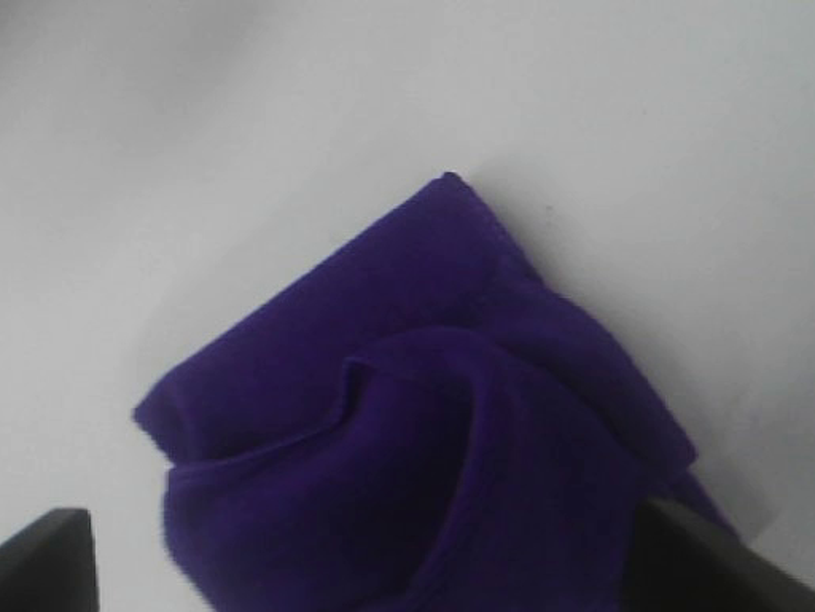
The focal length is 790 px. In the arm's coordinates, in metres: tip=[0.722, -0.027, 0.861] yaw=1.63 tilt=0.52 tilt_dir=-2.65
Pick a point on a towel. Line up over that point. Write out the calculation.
Towel: pixel (419, 528)
Where the gripper would land: (423, 514)
Gap right in the picture ≈ -0.001 m
Gap up in the picture ≈ -0.004 m
Picture right, in the arm's axes = (cos(yaw), sin(yaw)) = (cos(1.63), sin(1.63)) = (-0.059, 0.998)
Picture up, in the arm's axes = (-sin(yaw), cos(yaw)) = (-0.998, -0.059)
Move = gap right × picture right + gap up × picture up = -0.001 × (-0.059, 0.998) + (-0.004) × (-0.998, -0.059) = (0.004, -0.001) m
Goal = tip + move = (0.722, -0.027) + (0.004, -0.001) = (0.726, -0.028) m
Length of the move = √(0.004² + (-0.001)²) = 0.004 m
Lined up before the move (within 0.02 m)? 0.004 < 0.02, so yes
